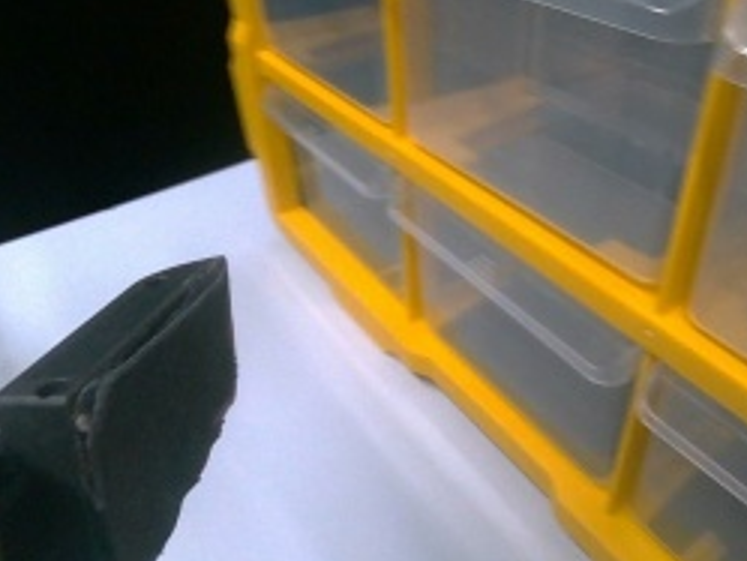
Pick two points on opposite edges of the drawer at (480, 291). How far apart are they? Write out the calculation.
Real size: about 10.9 cm
Edge pixels: (396, 215), (623, 420)
Size in the image = sqrt((623 - 396)^2 + (420 - 215)^2) = 306 px
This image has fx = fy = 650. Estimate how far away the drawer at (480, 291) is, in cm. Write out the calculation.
Distance = focal length * real size / size in the image = 650 * 10.9 / 306 = 23.2 cm
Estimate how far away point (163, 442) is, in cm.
7.3
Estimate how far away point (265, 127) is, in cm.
35.0
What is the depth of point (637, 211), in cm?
16.6
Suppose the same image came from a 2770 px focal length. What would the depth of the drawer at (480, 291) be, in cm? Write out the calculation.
Distance = focal length * real size / size in the image = 2770 * 10.9 / 306 = 98.7 cm
